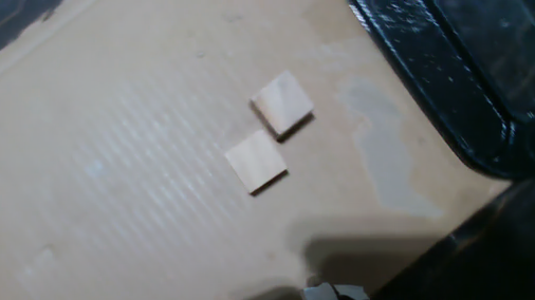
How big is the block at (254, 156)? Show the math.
True size ≈ 3.0 cm
Endpoints: (243, 140), (270, 179)
Size in the image = √((270 − 243)² + (179 − 140)²) = 47 px
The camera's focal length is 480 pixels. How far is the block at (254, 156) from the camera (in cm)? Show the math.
Depth = focal length × true size ÷ size in the image = 480 × 3.0 ÷ 47 = 30.6 cm
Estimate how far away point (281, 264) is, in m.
0.328
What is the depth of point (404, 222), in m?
0.331
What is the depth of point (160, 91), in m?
0.328
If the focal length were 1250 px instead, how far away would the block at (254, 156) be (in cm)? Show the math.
Depth = focal length × true size ÷ size in the image = 1250 × 3.0 ÷ 47 = 79.8 cm
